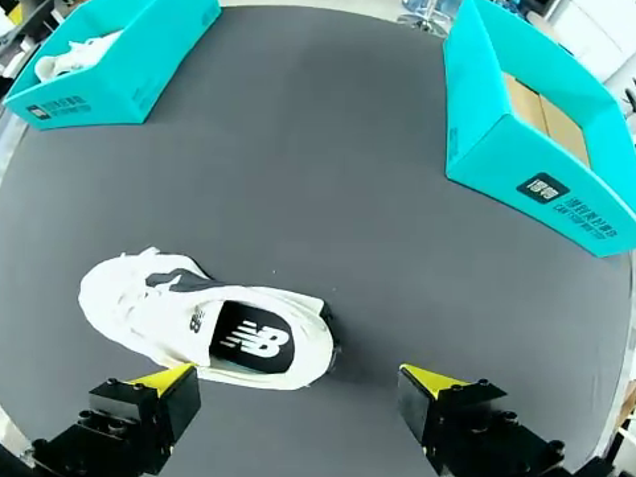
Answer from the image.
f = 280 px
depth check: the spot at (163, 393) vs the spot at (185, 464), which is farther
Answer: The spot at (185, 464).
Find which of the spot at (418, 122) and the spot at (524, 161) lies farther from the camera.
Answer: The spot at (418, 122).
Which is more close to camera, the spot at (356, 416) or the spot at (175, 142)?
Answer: The spot at (356, 416).
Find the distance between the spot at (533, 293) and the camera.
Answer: ~0.288 meters.
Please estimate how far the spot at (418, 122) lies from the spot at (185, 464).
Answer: ~0.541 meters.
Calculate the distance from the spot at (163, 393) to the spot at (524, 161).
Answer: ~0.336 meters.
